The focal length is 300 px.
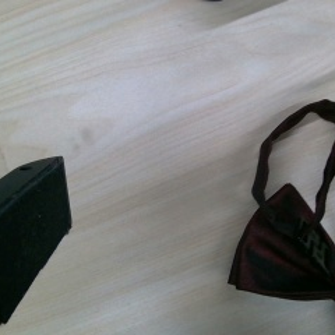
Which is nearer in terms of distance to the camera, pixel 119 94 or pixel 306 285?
pixel 306 285

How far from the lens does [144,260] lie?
16.3 cm

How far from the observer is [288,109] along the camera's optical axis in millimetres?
161

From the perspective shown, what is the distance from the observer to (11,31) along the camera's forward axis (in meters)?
0.183

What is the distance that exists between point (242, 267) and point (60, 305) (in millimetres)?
98

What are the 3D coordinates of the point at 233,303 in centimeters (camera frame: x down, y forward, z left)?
(7.1, 15.6, -3.5)

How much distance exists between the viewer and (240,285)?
0.153 meters

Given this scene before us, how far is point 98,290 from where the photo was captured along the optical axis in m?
0.164

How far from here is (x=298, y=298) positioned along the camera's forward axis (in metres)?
0.148

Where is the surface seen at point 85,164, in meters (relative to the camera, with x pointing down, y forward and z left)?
(-0.002, 0.171, 0.044)

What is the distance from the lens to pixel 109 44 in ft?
0.576

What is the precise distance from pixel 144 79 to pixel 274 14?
83mm

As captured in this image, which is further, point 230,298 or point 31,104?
point 31,104

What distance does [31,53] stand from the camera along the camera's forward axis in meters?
0.180

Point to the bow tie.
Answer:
[290,254]

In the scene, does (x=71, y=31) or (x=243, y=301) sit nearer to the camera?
(x=243, y=301)

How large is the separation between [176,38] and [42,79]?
79 mm

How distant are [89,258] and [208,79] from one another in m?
0.117
